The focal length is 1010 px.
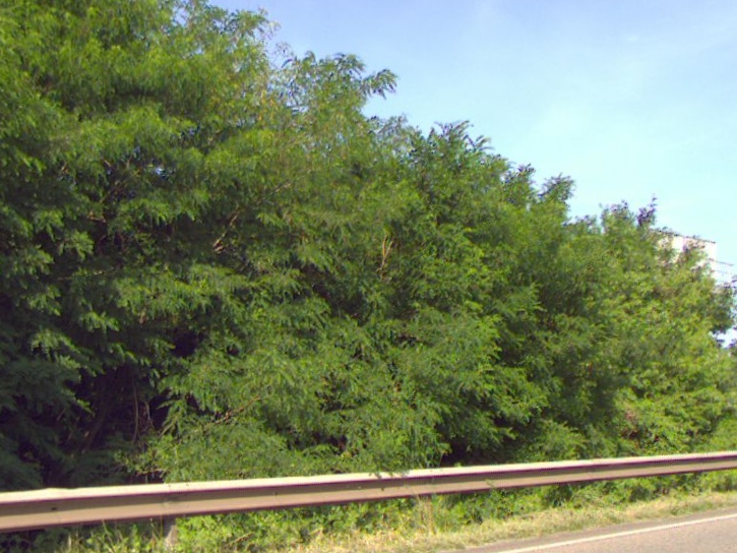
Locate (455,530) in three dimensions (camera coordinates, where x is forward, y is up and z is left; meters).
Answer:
(11.40, -2.68, -0.94)

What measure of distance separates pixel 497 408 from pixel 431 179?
158 inches

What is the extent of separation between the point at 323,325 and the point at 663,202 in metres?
23.3

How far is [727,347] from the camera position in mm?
32127

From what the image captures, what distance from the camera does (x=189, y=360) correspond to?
15.7 meters

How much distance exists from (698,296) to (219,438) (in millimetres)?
19600

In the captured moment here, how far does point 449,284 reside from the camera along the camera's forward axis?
17000mm

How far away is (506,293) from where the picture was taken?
58.9 feet

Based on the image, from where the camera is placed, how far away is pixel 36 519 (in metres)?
7.46

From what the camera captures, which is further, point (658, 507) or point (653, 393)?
point (653, 393)

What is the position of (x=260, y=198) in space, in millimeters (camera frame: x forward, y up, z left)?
(16509, 1218, 1733)

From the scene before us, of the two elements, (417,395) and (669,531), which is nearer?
(669,531)

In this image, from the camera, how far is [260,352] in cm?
1311

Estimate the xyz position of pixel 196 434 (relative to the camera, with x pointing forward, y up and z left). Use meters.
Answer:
(15.01, -2.26, 2.55)

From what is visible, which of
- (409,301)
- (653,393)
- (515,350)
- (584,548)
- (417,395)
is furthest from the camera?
(653,393)

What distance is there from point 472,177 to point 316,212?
2451mm

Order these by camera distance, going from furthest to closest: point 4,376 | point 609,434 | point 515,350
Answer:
1. point 609,434
2. point 515,350
3. point 4,376

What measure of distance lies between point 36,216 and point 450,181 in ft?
22.9

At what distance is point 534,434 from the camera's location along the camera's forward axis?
19717 millimetres

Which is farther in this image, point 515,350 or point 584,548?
point 515,350

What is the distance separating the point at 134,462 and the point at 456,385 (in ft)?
16.8

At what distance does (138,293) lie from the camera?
1396 cm

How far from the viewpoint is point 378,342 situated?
17304mm
